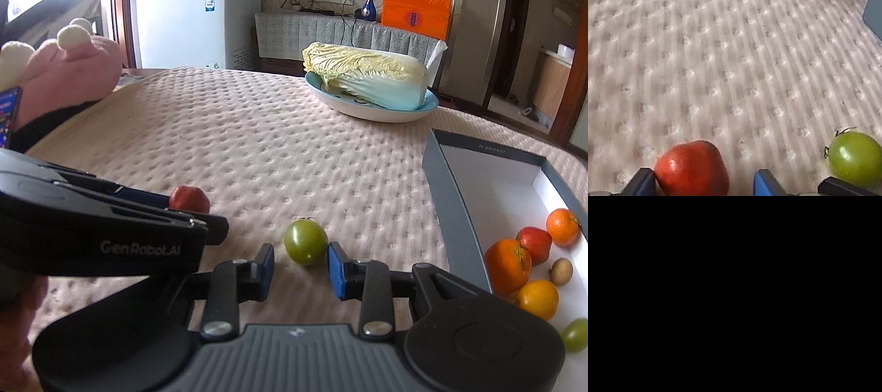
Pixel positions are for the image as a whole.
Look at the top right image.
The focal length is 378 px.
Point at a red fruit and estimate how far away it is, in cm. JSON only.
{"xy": [691, 182], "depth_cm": 15.1}
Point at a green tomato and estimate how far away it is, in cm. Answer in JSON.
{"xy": [857, 158], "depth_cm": 17.3}
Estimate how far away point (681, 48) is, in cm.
24.9
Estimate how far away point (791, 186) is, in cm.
18.4
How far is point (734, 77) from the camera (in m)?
0.24
